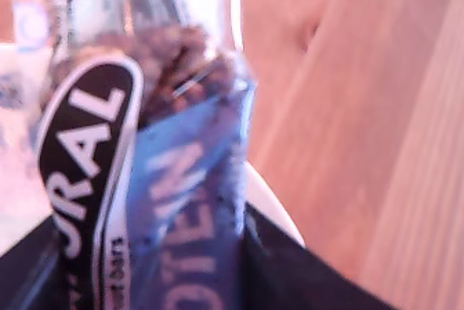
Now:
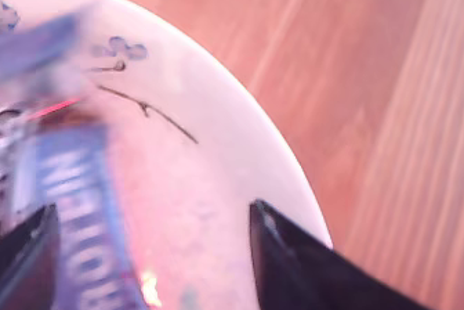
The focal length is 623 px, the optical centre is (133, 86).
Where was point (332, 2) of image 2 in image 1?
[334, 81]
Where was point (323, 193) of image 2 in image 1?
hidden
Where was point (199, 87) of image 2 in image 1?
hidden
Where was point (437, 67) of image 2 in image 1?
[434, 147]
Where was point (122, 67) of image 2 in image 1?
hidden
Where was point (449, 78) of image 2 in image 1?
[445, 159]
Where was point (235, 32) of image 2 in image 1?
hidden
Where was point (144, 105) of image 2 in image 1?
hidden
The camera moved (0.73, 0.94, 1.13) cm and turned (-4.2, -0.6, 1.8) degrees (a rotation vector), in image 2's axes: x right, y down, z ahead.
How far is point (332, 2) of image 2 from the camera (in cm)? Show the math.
In image 1: (334, 81)
Lens distortion: small
With the camera's turn undone = (334, 81) rotated by (4.2, 0.6, -1.8) degrees = (341, 29)
Disparity in y = 29 - 2 = 27 px
Pixels from centre = 29 - 86 = -57 px
Depth = (focal length * move down - pixels from centre * move ahead) / disparity = (623 * 0.94 - (-57) * 1.13) / 27 = (585.62 - (-64.41)) / 27 = 650.03 / 27 = 24.1 cm
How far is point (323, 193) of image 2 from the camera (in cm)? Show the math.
In image 1: hidden, so can't triangulate
Estimated depth ~ 20.6 cm
